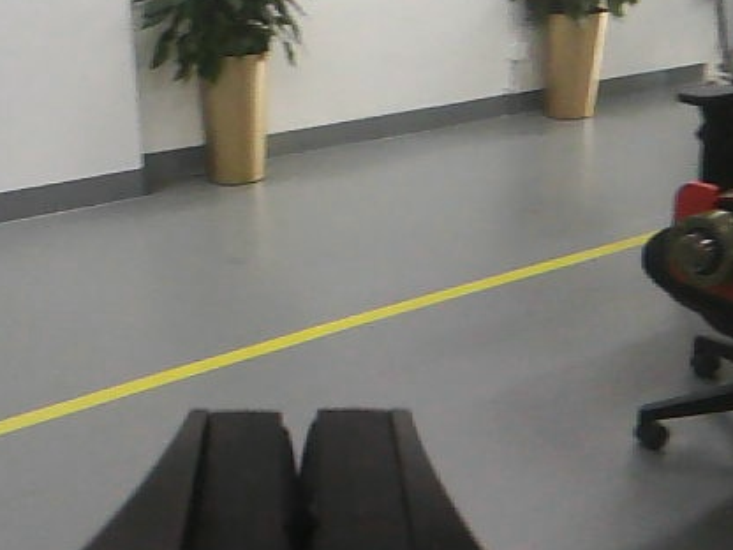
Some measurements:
Measured from the camera, point (164, 423) is one hundred eighty-three centimetres away.
Of point (312, 529) and point (487, 217), the one in front from the camera's view is point (312, 529).
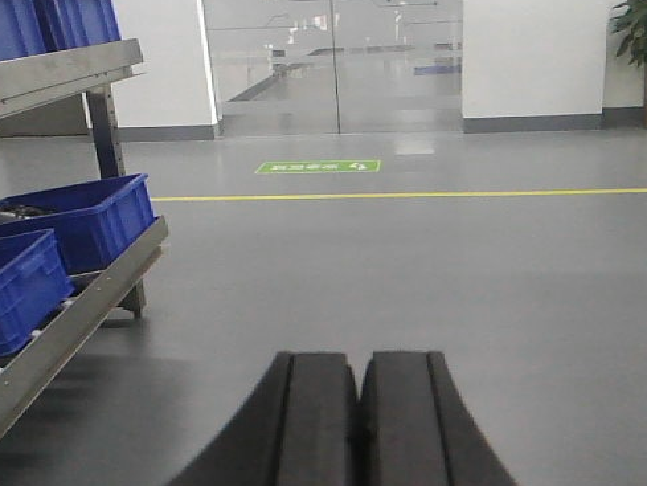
Measured from the camera, point (143, 368) is one hundred eighty-seven centimetres away.
Of point (592, 178) and point (588, 297), the one in front from the camera's view is point (588, 297).
